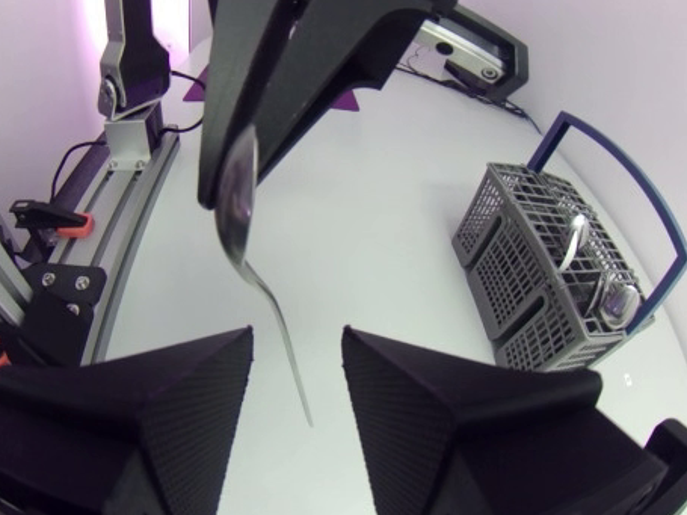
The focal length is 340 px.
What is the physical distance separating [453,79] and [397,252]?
34.40 inches

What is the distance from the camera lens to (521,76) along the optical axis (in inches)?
3.88

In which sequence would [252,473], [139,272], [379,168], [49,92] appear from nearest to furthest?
[252,473] < [139,272] < [379,168] < [49,92]

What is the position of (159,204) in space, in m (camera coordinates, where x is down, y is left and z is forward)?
(-0.064, 0.223, 0.372)

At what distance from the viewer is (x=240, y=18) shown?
0.070 m

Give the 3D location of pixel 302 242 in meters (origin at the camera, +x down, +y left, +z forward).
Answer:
(-0.017, 0.045, 0.375)

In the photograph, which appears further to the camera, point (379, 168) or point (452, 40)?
point (379, 168)

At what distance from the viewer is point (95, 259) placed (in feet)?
0.860

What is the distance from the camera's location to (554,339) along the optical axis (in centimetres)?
24.4

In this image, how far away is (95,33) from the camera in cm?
119.6

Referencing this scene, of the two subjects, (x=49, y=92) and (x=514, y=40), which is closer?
(x=514, y=40)

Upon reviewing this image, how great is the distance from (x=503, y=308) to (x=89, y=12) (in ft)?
6.870

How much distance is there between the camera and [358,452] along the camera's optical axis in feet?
0.788

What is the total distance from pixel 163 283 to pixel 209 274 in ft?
0.155

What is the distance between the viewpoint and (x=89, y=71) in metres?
1.285

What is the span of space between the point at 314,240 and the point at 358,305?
0.304ft

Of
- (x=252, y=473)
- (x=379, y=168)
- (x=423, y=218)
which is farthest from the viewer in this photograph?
(x=379, y=168)

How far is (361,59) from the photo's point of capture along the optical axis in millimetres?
111

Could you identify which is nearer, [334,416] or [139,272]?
[334,416]

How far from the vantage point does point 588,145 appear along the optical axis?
2.183ft

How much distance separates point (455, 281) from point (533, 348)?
13.3 cm

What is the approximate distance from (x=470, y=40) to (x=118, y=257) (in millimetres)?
320

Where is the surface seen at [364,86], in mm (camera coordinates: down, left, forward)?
(-63, -9, 116)
